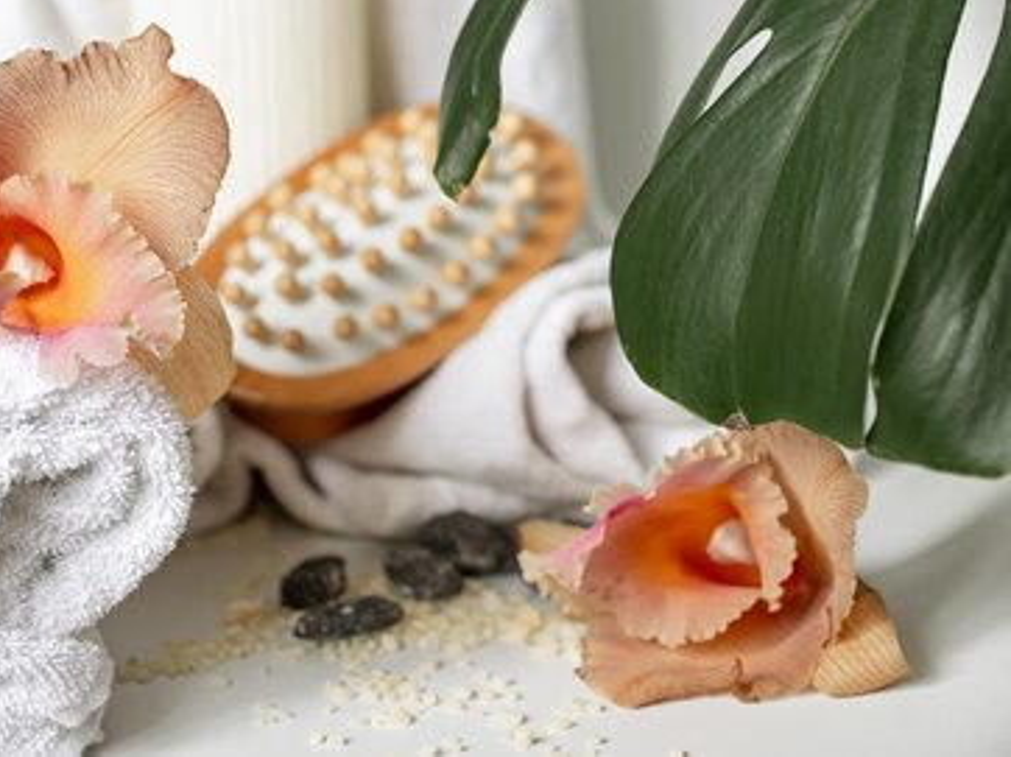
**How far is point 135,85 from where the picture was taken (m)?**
approx. 1.007 m

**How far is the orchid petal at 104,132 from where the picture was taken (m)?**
approx. 1.008 m

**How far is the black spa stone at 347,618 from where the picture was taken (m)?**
approx. 1.080 m

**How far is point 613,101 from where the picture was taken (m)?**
approx. 1.306 m

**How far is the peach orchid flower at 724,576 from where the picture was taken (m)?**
approx. 1.040 m

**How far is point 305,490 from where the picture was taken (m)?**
approx. 1.159 m

